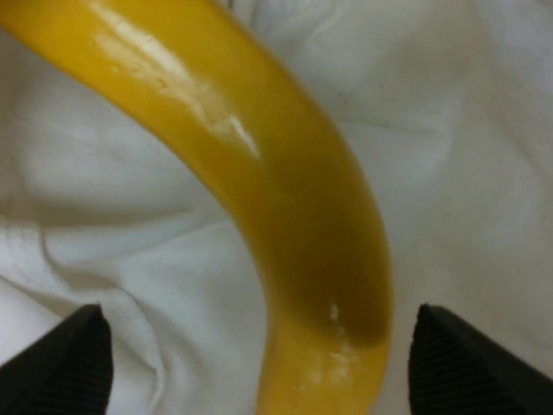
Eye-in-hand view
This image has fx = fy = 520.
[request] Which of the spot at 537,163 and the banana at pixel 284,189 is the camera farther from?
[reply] the spot at 537,163
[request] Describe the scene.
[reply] A shiny, curved yellow object that looks like a banana lies on a wrinkled, whitish cloth. Two dark gripper fingers show at the lower left and lower right. The view is close up and slightly blurry.
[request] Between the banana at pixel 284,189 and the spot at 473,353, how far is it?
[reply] 5 centimeters
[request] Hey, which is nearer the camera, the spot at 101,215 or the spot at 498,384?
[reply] the spot at 498,384
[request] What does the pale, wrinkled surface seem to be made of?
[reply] It seems to be made of fabric.
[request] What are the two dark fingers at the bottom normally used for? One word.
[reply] Gripping
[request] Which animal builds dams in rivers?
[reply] The beaver
